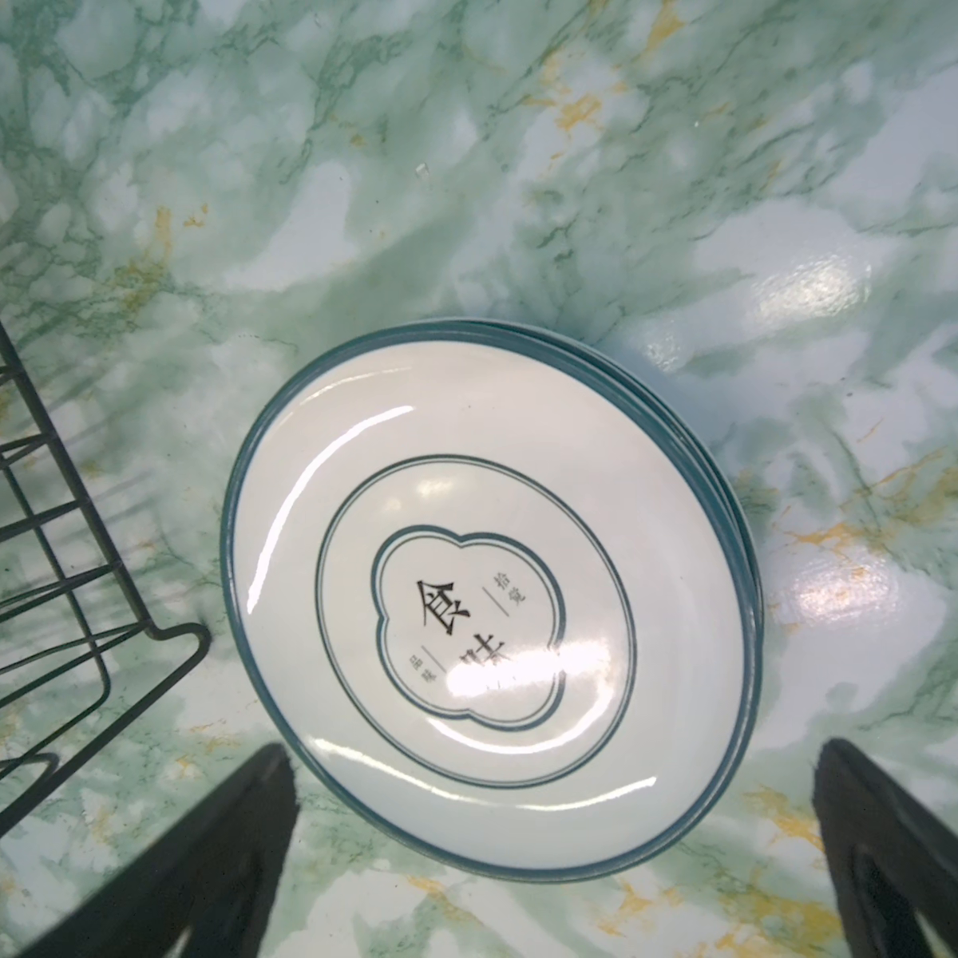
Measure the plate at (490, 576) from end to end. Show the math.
Actual size ≈ 17.9 cm
Endpoints: (492, 322), (492, 874)
Size in pixels = 874 - 322 = 552 px
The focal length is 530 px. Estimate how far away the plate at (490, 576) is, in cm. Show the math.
Distance = focal length · actual size / size in pixels = 530 · 17.9 / 552 = 17.2 cm
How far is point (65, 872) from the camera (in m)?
0.346
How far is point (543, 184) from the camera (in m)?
0.163
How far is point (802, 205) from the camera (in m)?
0.147
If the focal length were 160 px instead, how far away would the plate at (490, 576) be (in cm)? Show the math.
Distance = focal length · actual size / size in pixels = 160 · 17.9 / 552 = 5.2 cm
